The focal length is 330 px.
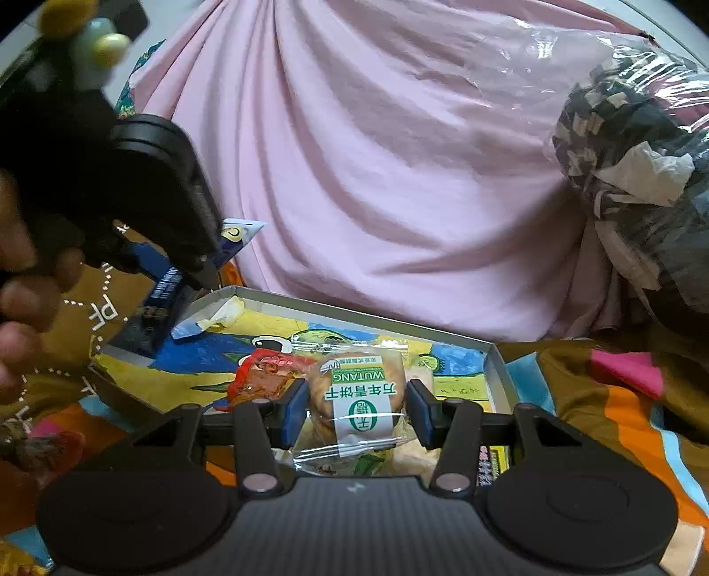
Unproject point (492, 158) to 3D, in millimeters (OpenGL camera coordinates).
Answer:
(217, 242, -460)

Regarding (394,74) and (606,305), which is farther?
(394,74)

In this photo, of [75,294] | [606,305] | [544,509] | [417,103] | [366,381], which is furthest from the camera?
[417,103]

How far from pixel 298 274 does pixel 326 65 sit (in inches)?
15.08

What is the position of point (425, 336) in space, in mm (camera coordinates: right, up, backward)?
(82, -35, -391)

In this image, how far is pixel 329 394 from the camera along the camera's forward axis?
133 millimetres

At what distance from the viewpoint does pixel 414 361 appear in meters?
0.362

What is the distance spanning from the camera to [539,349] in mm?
337

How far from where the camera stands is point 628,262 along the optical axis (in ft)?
1.029

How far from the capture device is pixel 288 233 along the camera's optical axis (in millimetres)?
459

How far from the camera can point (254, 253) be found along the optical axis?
460 millimetres

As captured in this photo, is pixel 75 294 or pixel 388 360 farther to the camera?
pixel 75 294

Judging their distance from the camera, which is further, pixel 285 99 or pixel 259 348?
pixel 285 99

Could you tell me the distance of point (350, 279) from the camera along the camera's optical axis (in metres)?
0.439

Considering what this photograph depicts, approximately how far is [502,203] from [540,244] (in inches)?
3.65

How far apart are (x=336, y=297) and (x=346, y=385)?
0.317 m

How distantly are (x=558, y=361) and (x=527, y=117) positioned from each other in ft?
1.348

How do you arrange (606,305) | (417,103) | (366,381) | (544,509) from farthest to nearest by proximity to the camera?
1. (417,103)
2. (606,305)
3. (366,381)
4. (544,509)

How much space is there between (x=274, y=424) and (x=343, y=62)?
0.588m

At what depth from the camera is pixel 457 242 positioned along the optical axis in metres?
0.444

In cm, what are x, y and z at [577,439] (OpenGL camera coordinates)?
(5.5, -3.3, -6.4)

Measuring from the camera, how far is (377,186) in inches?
18.44

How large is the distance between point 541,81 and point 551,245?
10.62 inches
